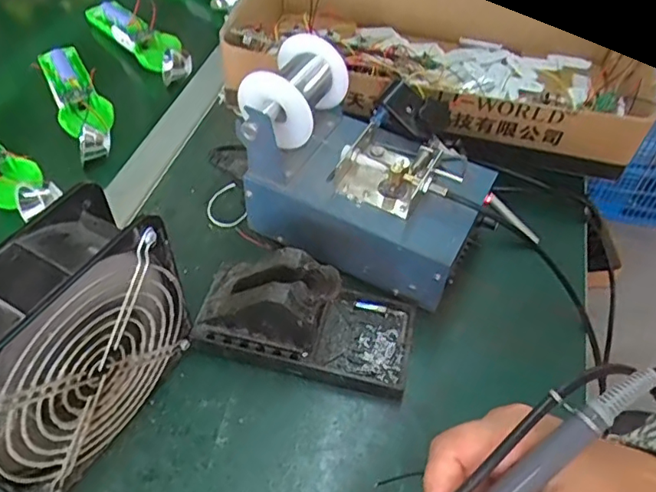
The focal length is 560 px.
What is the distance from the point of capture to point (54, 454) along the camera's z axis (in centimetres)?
32.6

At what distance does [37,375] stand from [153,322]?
0.275 feet

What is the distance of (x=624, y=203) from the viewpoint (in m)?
1.387

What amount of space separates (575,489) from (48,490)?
29.5cm

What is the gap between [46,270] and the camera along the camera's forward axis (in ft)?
0.929

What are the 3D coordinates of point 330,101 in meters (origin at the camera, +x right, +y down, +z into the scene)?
(0.002, -0.125, 0.486)

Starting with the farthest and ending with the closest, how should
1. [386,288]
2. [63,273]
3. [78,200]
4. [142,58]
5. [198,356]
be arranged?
[142,58], [386,288], [198,356], [78,200], [63,273]

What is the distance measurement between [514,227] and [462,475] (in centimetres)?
30.1

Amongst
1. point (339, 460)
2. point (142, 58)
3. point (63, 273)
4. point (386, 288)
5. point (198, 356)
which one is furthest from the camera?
point (142, 58)

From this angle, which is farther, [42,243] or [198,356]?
[198,356]

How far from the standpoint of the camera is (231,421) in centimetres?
39.2

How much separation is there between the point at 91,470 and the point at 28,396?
0.369ft

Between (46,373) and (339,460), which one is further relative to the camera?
(339,460)

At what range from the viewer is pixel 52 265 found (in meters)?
0.285

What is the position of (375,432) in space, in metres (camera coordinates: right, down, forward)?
(0.033, 0.130, 0.389)

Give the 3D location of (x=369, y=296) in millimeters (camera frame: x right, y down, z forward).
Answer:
(33, 40, 441)

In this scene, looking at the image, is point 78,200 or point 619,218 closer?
point 78,200

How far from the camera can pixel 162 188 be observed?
1.735 feet

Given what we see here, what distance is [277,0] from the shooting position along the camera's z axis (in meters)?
0.727

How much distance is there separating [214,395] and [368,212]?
17.6 centimetres

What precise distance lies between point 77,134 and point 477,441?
496 mm

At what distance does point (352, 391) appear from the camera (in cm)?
40.6

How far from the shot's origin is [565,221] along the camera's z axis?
0.538m
